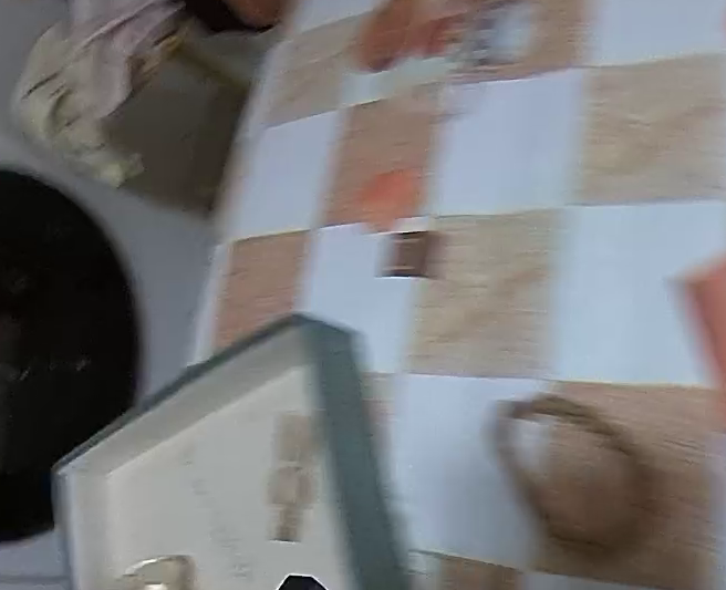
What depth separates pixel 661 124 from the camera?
9.19 inches

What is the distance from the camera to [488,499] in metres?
0.232

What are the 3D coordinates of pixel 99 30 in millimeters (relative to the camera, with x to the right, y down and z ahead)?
(-349, -336, 775)

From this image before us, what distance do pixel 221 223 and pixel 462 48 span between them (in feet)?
0.525

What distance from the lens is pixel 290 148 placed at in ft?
1.181

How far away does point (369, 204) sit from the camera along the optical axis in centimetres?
31.0

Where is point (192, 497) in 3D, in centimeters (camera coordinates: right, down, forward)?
(-8.9, 9.6, 32.6)

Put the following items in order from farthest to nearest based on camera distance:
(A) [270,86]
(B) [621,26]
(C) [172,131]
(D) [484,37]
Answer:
(C) [172,131]
(A) [270,86]
(D) [484,37]
(B) [621,26]

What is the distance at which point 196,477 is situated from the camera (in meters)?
0.327

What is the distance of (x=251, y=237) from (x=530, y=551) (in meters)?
0.217

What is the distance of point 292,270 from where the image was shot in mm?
329

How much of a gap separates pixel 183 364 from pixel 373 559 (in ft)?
2.990

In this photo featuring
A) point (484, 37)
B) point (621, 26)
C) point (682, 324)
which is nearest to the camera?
point (682, 324)

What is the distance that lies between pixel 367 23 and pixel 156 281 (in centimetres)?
78.2

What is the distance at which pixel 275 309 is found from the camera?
329 mm

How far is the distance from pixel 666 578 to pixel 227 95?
1.431m

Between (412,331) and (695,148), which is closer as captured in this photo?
(695,148)

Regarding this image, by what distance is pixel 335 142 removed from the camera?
338 mm

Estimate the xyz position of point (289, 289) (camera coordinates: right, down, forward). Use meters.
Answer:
(-0.035, -0.003, 0.326)

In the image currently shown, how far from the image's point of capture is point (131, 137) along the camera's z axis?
3.987 ft

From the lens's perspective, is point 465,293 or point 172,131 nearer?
point 465,293

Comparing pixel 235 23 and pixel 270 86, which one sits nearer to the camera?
pixel 270 86

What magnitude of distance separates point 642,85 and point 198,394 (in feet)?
0.769
